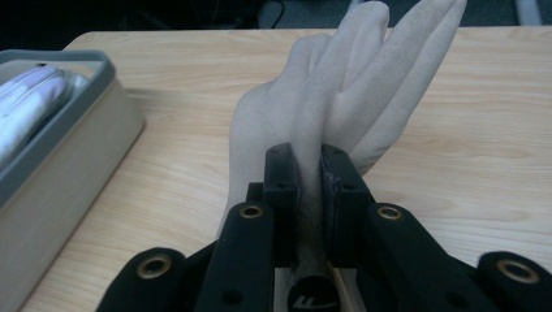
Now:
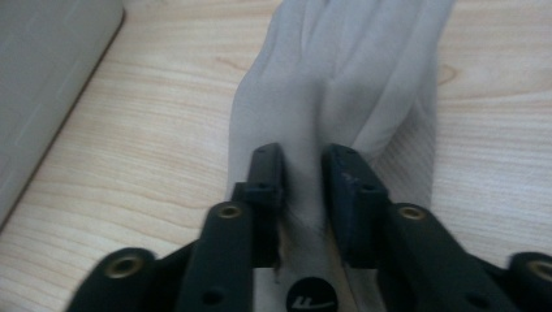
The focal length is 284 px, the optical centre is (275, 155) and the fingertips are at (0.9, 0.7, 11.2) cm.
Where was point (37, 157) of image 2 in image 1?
[74, 225]
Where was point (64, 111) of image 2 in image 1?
[96, 192]
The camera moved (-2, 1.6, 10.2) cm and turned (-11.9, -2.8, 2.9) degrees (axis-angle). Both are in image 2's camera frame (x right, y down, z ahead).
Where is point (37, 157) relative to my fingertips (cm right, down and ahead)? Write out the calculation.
In image 1: (74, 225)
Lens distortion: small
Without the rotation = (74, 225) rotated by (11.9, 2.8, -2.9) degrees = (102, 172)
Shift in x = 102 - 37 = 65 px
Pixels from centre = 102 - 275 = -173 px
Depth = (focal length · move right - pixels from centre · move ahead) / shift = (284 · (-2) - (-173) · 10.2) / 65 = (-568 - (-1764.6)) / 65 = 1196.6 / 65 = 18.4 cm
Right of the camera ≈ -15.6 cm
Down from the camera ≈ 0.2 cm
From the fingertips = (right, down, depth) - fingertips = (-15.6, 0.2, 18.4) - (0.9, 0.7, 11.2) = (-16.5, -0.5, 7.2) cm
If I closed now, would that point be between the fingertips? no
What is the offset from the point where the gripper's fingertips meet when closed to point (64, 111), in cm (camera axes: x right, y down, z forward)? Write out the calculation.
In image 1: (96, 192)
Lens distortion: small
Without the rotation = (96, 192) rotated by (11.9, 2.8, -2.9) degrees = (117, 141)
Shift in x = 117 - 64 = 53 px
Pixels from centre = 117 - 275 = -158 px
Depth = (focal length · move right - pixels from centre · move ahead) / shift = (284 · (-2) - (-158) · 10.2) / 53 = (-568 - (-1611.6)) / 53 = 1043.6 / 53 = 19.7 cm
Right of the camera ≈ -14.8 cm
Down from the camera ≈ -3.1 cm
From the fingertips = (right, down, depth) - fingertips = (-14.8, -3.1, 19.7) - (0.9, 0.7, 11.2) = (-15.7, -3.8, 8.5) cm
If I closed now, would that point be between the fingertips? no
